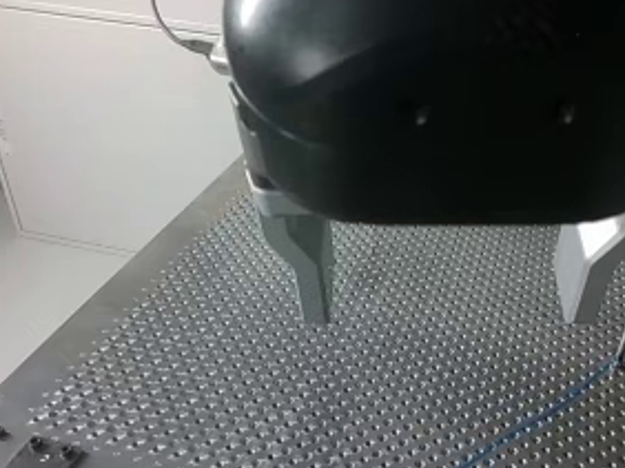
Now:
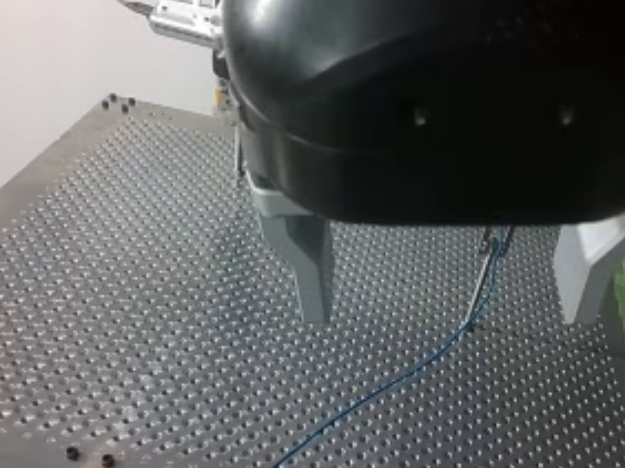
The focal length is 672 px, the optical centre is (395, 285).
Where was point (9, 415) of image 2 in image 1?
[164, 449]
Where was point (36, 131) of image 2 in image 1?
[191, 179]
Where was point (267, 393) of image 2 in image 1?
[406, 432]
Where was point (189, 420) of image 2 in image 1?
[330, 458]
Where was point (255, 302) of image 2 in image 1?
[393, 338]
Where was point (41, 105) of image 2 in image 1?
[195, 155]
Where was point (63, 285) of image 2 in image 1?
[214, 322]
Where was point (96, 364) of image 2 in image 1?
[243, 400]
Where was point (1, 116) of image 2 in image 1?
[161, 167]
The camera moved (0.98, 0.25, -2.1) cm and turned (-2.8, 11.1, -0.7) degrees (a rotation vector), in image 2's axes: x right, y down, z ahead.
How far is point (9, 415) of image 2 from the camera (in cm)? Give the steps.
Match in image 1: (164, 449)
Lens distortion: small
With the camera's turn undone = (164, 449) rotated by (2.8, -11.1, 0.7) degrees = (8, 424)
Disparity in y = 424 − 415 = 9 px, too small to triangulate
Depth ≈ 57.9 cm
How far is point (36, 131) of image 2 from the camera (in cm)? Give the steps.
Match in image 1: (191, 179)
Lens distortion: small
With the camera's turn undone = (191, 179) rotated by (2.8, -11.1, 0.7) degrees = (37, 131)
Disparity in x = 37 − 36 = 1 px, too small to triangulate
Depth ≈ 165.7 cm
